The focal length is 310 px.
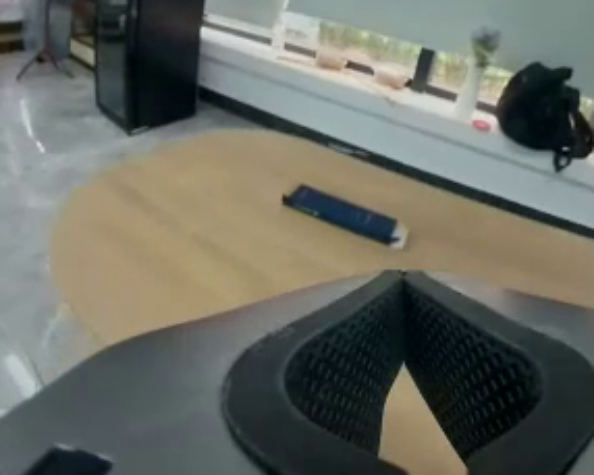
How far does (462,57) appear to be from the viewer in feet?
3.553

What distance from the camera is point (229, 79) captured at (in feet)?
5.346

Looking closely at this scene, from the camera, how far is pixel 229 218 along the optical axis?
43.8 cm

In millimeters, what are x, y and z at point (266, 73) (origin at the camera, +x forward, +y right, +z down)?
(1462, -187, -794)

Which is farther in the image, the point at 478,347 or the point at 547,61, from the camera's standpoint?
the point at 547,61

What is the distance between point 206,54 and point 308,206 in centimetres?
161.1

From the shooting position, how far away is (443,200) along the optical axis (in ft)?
1.713

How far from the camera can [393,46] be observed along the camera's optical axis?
4.217 feet

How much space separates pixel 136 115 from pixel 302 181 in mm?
1221

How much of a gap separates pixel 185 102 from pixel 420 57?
1217mm

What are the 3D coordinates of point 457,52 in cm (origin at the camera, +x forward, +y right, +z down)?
(108.2, 68.7, -78.4)

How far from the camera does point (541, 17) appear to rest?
0.798 m

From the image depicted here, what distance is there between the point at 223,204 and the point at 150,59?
3.925 ft

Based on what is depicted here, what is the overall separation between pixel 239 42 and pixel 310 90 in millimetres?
645

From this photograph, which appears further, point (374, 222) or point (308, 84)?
point (308, 84)

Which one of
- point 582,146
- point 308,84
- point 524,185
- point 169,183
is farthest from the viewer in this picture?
point 308,84

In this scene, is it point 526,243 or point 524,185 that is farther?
point 524,185

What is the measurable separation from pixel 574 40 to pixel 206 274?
1502mm

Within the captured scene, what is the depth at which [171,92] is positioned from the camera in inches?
56.96

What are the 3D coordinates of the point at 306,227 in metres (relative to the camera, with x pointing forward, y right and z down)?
(0.442, 0.012, -0.013)

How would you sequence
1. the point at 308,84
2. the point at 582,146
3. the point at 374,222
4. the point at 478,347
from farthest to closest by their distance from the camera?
the point at 308,84 > the point at 582,146 > the point at 374,222 > the point at 478,347

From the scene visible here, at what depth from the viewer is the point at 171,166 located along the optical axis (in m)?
0.513

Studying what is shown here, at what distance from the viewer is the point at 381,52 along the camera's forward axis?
1.342 meters
